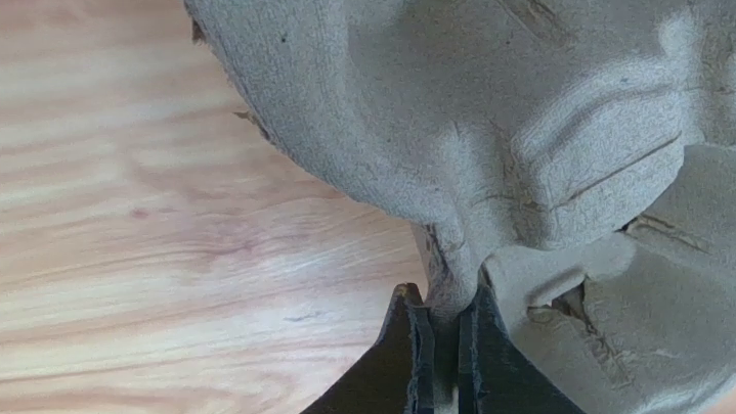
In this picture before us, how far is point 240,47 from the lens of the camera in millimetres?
92

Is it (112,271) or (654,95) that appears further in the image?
(112,271)

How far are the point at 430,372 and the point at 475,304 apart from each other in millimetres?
33

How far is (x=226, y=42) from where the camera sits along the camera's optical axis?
9.2cm

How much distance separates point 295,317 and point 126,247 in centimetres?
5.6

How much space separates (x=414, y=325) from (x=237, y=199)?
108 millimetres

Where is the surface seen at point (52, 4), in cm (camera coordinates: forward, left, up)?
(18.8, 8.3, 5.4)

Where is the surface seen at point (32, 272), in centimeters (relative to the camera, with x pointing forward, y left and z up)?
(21.2, 10.0, -2.0)

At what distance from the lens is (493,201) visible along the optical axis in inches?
4.76

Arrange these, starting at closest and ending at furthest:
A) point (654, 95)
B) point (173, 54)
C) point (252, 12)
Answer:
point (252, 12) < point (654, 95) < point (173, 54)

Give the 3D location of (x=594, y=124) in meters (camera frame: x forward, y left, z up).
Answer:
(0.116, -0.041, 0.015)

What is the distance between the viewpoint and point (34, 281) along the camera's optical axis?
0.214 m

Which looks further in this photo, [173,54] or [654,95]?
[173,54]

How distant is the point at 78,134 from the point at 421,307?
0.410 ft

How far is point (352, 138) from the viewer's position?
0.331 ft

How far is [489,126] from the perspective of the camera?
0.118 m

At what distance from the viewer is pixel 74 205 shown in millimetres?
207

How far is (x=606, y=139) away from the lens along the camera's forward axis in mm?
118

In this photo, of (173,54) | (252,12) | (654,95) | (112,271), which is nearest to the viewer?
(252,12)

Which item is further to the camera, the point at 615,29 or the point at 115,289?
the point at 115,289

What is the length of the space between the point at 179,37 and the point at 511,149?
11.5 cm

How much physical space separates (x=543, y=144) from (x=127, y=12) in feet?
0.420

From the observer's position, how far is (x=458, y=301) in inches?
4.74
